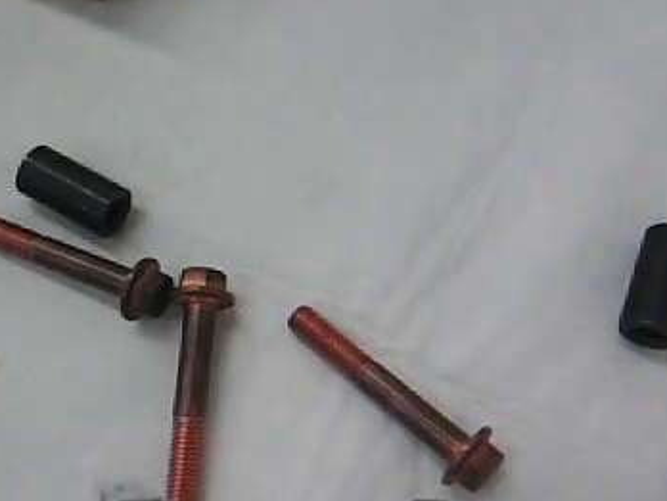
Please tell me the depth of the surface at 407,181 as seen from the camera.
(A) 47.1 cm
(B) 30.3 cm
(B)
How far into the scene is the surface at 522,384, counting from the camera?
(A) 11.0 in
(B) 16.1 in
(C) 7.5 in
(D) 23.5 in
(A)
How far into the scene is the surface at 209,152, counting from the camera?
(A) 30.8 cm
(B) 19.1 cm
(A)
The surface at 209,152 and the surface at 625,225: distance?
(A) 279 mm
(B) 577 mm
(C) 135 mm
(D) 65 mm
(C)
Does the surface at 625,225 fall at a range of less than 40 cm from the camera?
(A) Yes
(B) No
(A)
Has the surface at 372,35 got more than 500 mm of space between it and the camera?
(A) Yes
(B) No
(B)
